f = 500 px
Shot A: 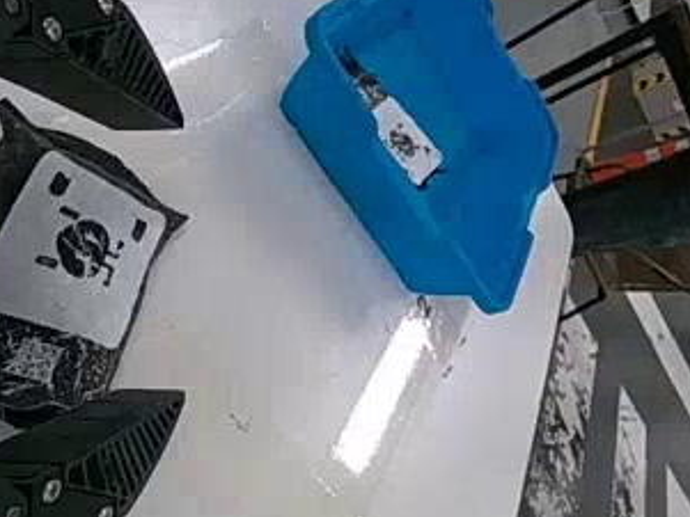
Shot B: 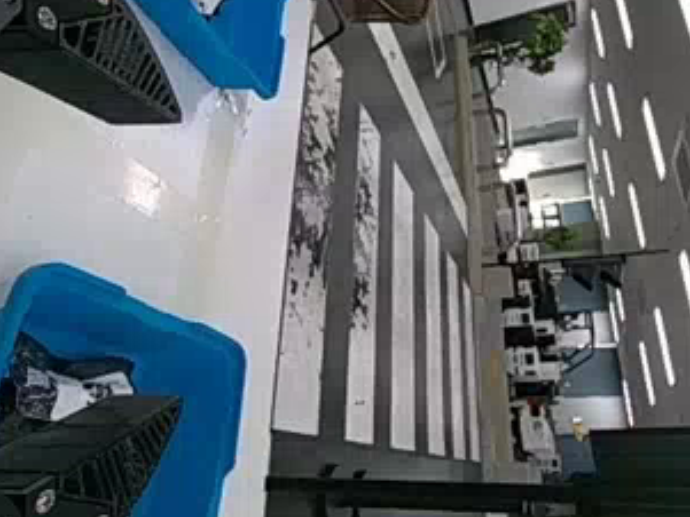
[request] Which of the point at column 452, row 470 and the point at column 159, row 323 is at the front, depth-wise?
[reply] The point at column 159, row 323
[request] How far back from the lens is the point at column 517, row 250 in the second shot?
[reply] 916 cm
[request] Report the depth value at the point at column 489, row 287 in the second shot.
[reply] 719 cm
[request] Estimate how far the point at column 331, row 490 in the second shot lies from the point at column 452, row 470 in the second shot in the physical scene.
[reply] 356 cm
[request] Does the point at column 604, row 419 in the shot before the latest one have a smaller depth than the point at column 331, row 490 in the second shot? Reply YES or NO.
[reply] NO
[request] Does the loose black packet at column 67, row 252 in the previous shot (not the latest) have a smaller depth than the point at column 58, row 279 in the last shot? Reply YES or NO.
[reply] YES
